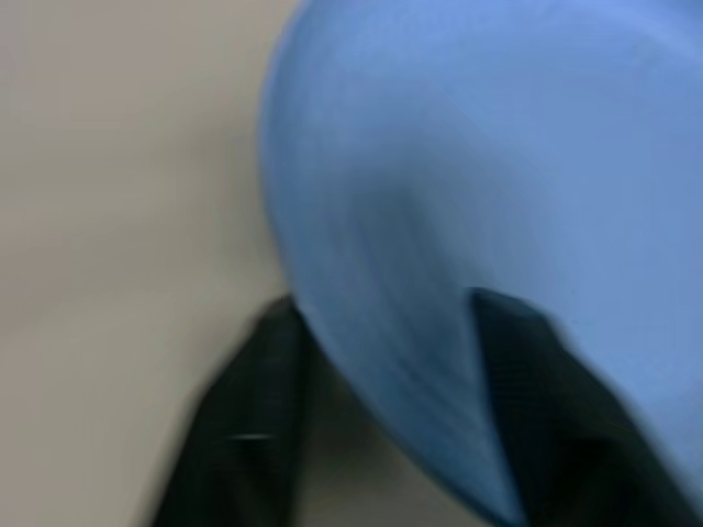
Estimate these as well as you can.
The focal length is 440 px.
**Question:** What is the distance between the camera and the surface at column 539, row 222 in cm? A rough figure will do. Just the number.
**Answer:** 12

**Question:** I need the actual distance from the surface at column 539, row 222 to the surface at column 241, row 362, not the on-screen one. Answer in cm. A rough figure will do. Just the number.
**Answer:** 9

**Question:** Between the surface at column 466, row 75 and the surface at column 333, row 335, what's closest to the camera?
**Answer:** surface at column 333, row 335

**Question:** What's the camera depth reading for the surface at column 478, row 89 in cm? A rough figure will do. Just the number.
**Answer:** 14

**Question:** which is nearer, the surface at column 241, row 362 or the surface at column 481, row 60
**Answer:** surface at column 241, row 362

